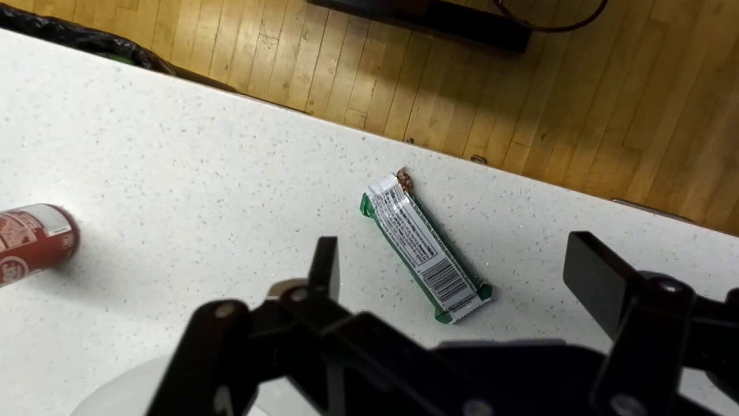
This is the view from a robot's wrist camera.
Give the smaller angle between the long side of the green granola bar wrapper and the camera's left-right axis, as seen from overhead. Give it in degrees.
54
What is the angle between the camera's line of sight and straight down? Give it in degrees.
11
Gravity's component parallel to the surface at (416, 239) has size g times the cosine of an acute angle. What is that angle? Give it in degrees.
89
